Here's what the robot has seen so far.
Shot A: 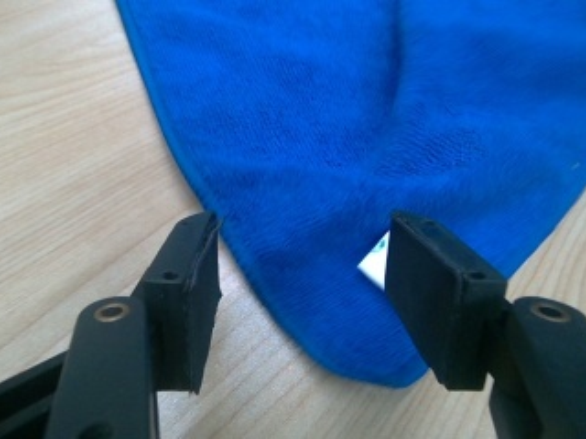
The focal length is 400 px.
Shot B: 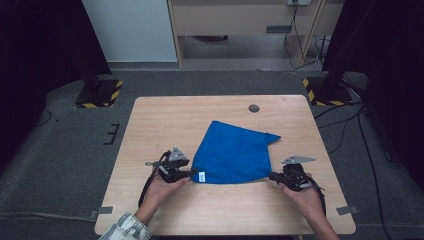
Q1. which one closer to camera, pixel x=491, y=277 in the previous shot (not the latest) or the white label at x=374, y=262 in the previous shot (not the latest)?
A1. Pixel x=491, y=277 in the previous shot (not the latest)

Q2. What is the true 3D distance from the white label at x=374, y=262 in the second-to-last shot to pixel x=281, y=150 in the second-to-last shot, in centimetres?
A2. 6.0 centimeters

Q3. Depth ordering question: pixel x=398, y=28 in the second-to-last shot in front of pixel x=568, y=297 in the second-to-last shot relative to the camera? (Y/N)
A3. N

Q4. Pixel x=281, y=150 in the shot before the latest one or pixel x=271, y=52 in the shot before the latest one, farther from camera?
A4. Pixel x=271, y=52 in the shot before the latest one

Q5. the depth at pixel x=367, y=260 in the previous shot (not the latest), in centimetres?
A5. 13.5 centimeters

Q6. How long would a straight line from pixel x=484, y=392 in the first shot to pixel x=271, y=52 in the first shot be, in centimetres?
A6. 16.3 centimeters

